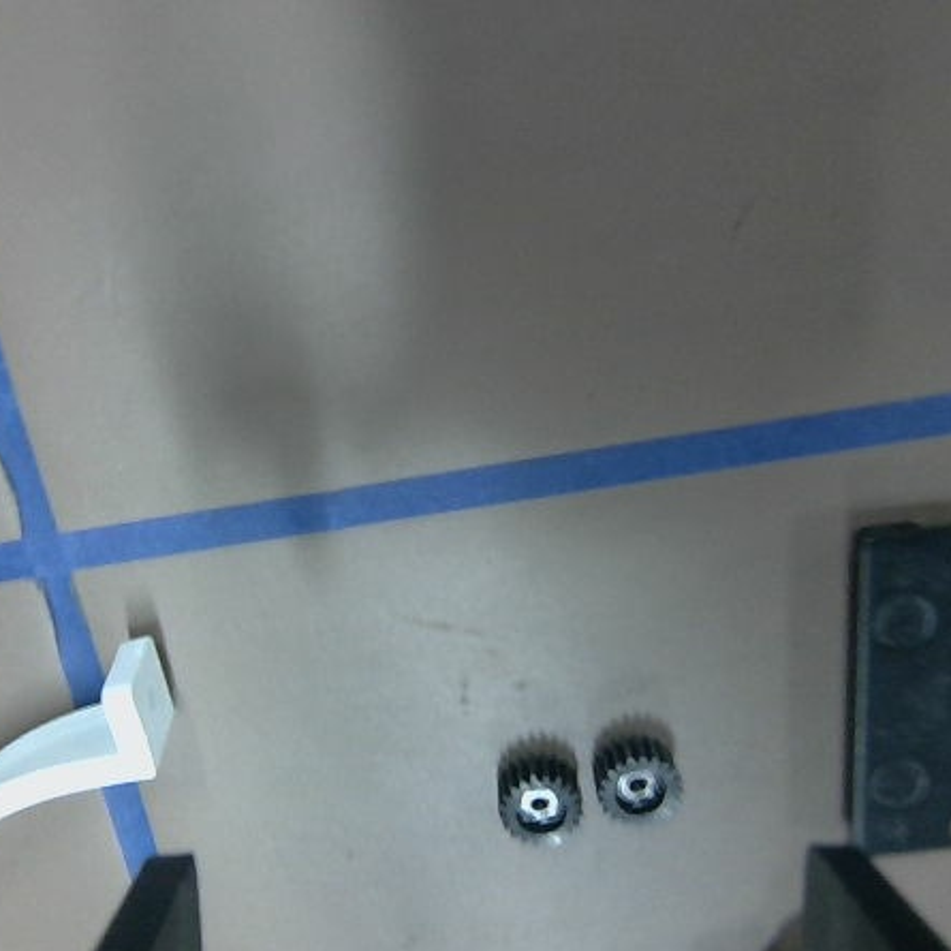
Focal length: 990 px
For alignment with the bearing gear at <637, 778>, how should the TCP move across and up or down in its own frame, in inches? 1.8 in right, 0.9 in down
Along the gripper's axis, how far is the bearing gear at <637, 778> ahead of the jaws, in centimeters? 10.1 cm
